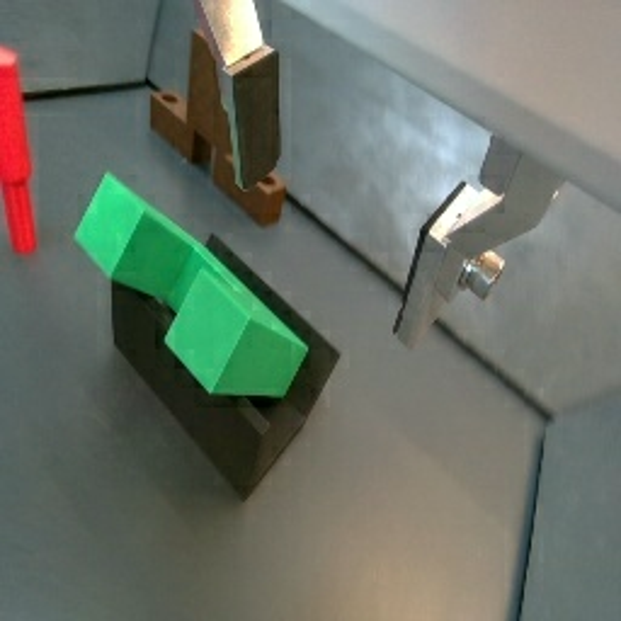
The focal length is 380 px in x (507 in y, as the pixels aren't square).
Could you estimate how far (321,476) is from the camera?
0.236 metres

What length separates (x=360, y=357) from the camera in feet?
1.016

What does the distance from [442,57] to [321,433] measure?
212 mm

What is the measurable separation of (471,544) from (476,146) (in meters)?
0.289

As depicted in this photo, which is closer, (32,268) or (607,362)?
(32,268)

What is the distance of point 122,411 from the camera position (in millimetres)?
223

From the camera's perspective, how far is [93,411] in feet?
0.714

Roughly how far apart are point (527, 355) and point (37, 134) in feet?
1.598

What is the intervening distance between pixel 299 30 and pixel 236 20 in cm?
37.1

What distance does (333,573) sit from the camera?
0.665 feet

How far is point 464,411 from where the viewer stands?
1.014ft

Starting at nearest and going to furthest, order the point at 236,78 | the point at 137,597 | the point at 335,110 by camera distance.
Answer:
the point at 236,78 → the point at 137,597 → the point at 335,110

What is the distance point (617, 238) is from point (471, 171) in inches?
5.34

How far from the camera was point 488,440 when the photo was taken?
29.7 cm

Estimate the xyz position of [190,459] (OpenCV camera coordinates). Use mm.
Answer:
(-65, 63, 218)

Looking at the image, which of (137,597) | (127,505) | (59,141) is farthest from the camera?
(59,141)

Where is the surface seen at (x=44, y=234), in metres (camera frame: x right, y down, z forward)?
(-0.198, -0.046, 0.289)

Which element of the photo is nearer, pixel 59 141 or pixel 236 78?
pixel 236 78

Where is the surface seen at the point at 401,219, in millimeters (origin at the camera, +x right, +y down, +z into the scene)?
(101, -72, 389)

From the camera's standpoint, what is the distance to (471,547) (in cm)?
23.6

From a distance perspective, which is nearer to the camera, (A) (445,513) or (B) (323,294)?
(A) (445,513)

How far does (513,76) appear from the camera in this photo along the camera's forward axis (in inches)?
2.36

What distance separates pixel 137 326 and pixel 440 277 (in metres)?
0.178
